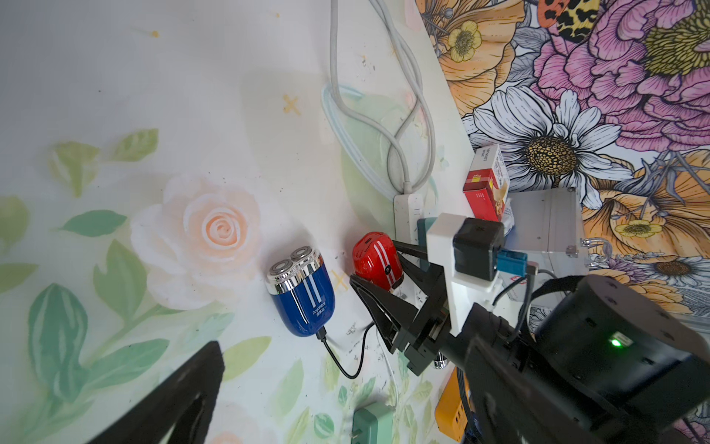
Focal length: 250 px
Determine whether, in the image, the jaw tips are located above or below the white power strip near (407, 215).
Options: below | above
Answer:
below
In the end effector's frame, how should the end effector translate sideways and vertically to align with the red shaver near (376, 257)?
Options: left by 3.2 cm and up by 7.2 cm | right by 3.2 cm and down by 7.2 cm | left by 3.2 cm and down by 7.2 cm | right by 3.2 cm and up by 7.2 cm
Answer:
right by 3.2 cm and down by 7.2 cm
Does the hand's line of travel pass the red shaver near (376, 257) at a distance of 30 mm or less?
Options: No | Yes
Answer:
No
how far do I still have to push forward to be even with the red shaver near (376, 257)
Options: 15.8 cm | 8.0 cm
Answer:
15.8 cm
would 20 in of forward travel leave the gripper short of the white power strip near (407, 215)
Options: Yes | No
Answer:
No
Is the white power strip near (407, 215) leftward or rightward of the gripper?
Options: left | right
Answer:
right
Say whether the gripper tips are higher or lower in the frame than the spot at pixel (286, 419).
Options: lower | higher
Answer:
higher
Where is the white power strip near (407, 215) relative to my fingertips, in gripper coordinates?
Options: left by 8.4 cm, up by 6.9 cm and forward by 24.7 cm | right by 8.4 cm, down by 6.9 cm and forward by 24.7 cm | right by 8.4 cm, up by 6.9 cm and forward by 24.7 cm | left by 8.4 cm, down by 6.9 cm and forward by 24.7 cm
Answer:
right by 8.4 cm, down by 6.9 cm and forward by 24.7 cm
